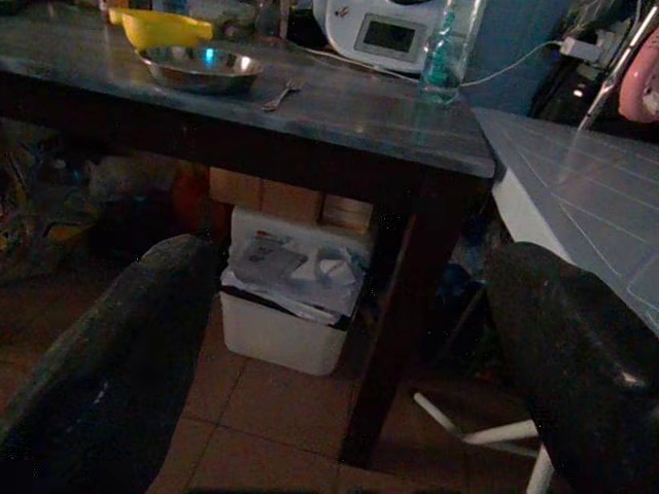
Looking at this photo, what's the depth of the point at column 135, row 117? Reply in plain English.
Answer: It's roughly 500 mm from the lens.
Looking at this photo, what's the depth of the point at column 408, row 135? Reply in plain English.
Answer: It's roughly 478 mm from the lens.
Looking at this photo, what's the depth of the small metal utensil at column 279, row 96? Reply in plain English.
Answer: It's roughly 526 mm from the lens.
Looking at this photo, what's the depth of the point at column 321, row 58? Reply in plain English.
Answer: It's roughly 812 mm from the lens.
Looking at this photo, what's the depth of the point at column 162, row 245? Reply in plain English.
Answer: It's roughly 87 mm from the lens.
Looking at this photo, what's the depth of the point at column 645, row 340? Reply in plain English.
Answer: It's roughly 62 mm from the lens.
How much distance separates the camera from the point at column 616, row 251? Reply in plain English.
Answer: It's about 297 mm away.
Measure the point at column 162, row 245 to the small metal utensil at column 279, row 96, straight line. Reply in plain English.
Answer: ~477 mm
